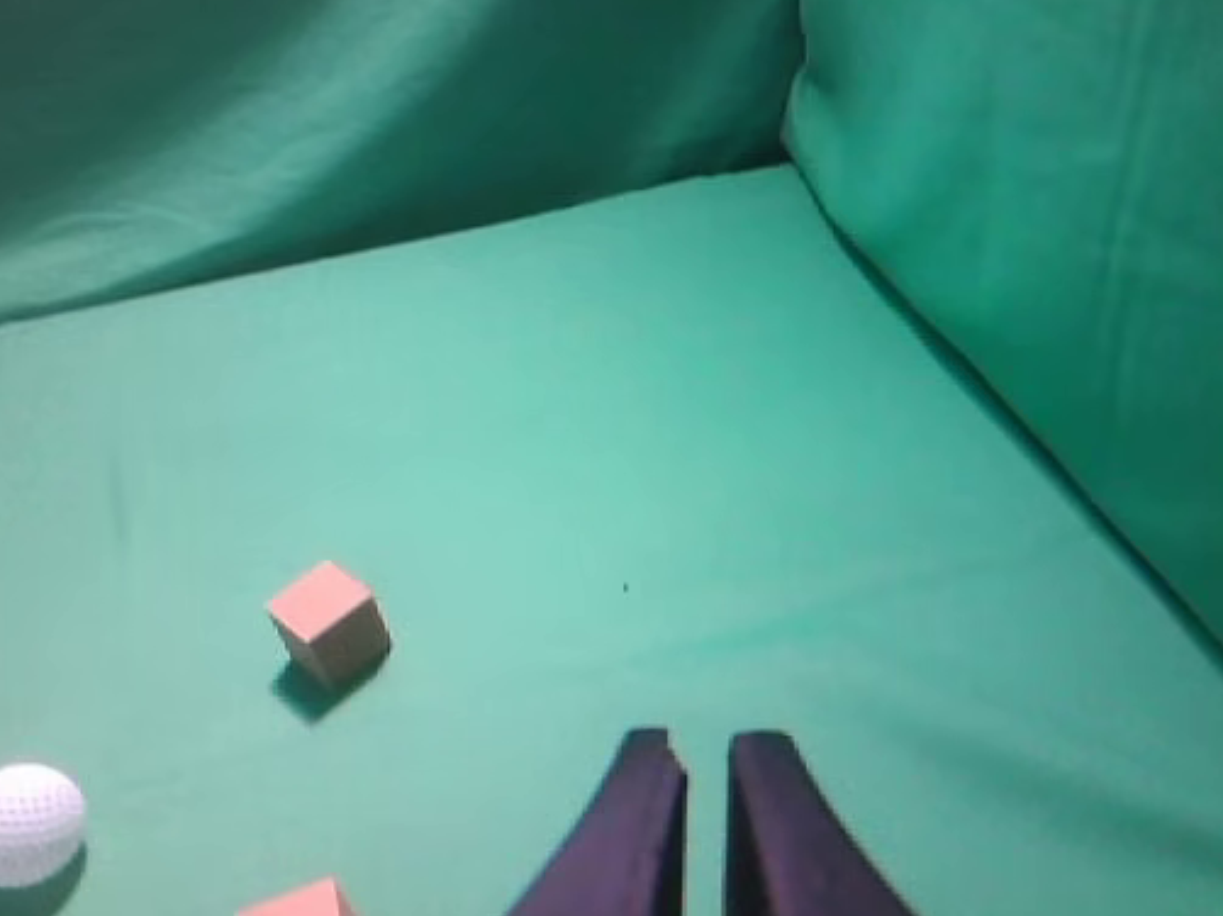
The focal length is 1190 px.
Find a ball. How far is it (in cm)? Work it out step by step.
Location: (20, 822)
Edges: (19, 763), (19, 887)
Size in the image = 887 − 763 = 124 px
Real size ≈ 4.0 cm
Distance from the camera = focal length × real size ÷ size in the image = 1190 × 4.0 ÷ 124 = 38.4 cm
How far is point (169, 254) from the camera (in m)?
0.722
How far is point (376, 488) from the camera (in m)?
0.555
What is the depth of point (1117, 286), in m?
0.437
